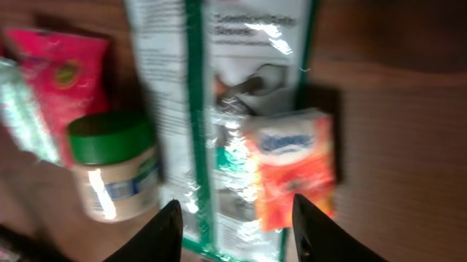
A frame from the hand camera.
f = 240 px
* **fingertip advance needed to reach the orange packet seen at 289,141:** 0.051 meters
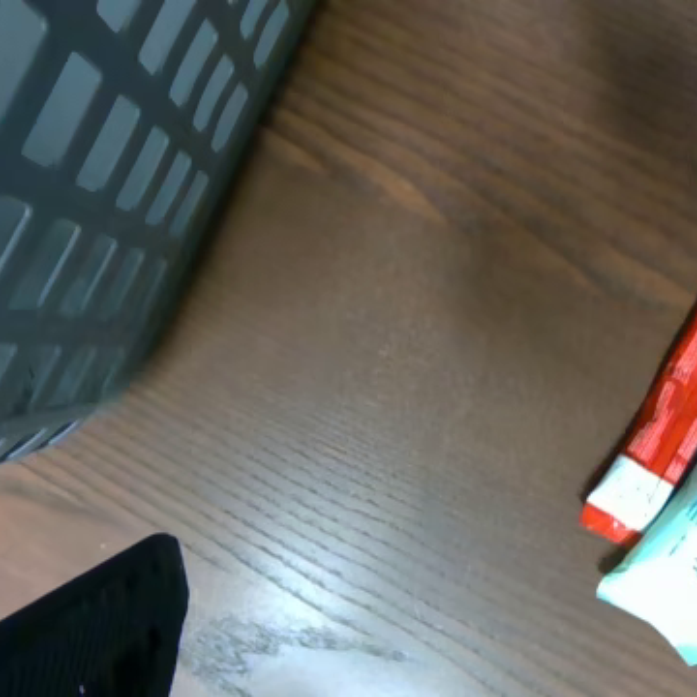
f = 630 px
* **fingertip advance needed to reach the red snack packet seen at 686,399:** 0.161 meters
